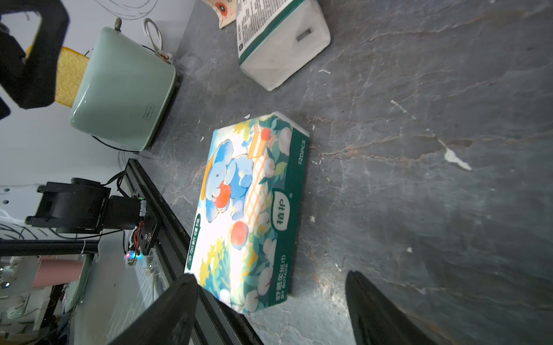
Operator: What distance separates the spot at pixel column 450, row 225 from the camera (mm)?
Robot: approximately 113 mm
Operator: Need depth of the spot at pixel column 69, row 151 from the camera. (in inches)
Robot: approximately 22.4 in
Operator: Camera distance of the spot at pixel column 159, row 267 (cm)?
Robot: approximately 32.4 cm
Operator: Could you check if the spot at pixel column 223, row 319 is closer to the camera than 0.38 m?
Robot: yep
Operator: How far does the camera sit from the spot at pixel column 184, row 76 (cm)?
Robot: approximately 49.3 cm
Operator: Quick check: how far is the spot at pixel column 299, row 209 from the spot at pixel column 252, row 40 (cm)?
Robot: approximately 16.7 cm
